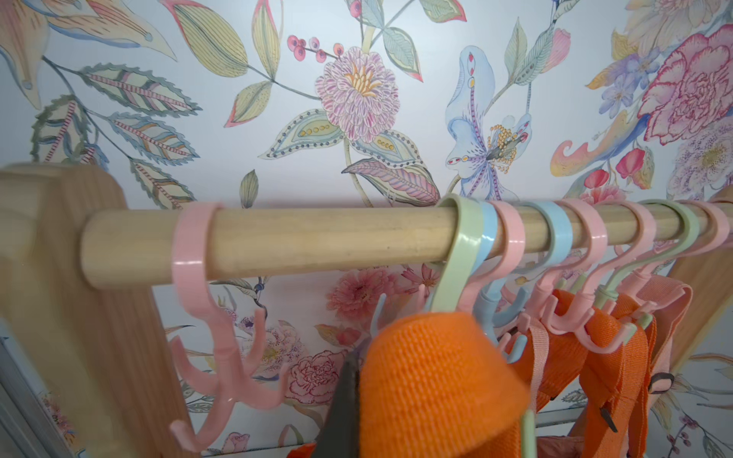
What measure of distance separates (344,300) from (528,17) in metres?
0.434

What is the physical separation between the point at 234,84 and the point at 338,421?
12.41 inches

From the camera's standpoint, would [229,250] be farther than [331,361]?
No

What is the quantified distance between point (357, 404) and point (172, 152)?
33.2cm

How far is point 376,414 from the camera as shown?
67 mm

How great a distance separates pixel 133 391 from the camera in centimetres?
11.4

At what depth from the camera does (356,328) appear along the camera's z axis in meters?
0.458

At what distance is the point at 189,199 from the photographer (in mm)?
318

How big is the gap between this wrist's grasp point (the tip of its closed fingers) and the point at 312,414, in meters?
0.536

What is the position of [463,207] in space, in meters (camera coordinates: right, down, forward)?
(0.049, -0.007, 0.126)

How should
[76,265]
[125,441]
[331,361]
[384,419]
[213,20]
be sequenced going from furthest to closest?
[331,361] > [213,20] > [125,441] > [76,265] > [384,419]

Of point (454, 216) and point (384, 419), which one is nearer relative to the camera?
point (384, 419)

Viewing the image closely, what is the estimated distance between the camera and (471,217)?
0.408 ft

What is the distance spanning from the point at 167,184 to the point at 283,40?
0.676 feet

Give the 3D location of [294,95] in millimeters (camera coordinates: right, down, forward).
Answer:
(-79, -137, 294)

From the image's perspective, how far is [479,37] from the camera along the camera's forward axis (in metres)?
0.302

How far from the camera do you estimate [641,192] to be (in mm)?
430

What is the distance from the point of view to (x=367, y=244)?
4.38 inches

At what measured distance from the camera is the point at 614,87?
0.353 meters

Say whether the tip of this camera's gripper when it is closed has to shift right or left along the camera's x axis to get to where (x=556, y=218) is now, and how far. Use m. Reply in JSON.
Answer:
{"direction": "right", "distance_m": 0.109}

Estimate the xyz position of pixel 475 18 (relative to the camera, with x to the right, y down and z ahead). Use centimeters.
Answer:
(12.9, -22.0, 29.3)

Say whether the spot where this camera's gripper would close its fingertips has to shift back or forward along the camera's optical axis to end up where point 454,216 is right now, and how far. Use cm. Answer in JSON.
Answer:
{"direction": "forward", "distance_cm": 3.2}

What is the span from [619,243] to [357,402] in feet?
0.663

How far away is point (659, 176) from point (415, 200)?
41.9 cm

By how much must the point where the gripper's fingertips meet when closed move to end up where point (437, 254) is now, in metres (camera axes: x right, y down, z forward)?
(0.036, -0.036, 0.028)

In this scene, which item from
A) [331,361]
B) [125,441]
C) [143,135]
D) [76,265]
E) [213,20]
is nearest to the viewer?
[76,265]

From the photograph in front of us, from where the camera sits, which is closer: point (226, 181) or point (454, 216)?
point (454, 216)
